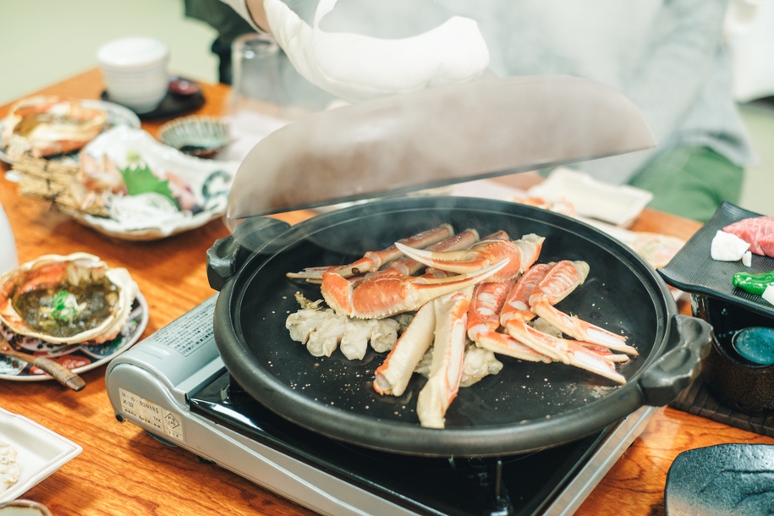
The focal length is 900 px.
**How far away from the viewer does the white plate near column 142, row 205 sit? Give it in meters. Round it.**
0.94 meters

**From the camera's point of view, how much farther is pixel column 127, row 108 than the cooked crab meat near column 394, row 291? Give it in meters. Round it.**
0.47 meters

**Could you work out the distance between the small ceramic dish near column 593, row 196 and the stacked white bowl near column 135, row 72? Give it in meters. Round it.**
0.59 meters

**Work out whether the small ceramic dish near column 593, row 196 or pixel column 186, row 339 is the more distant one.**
The small ceramic dish near column 593, row 196

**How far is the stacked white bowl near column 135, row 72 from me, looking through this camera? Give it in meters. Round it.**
1.13 meters

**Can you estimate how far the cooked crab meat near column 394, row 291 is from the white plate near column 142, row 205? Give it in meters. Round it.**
0.37 meters

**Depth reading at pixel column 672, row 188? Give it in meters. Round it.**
1.16 meters

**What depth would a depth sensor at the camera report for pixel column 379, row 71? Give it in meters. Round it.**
0.62 meters

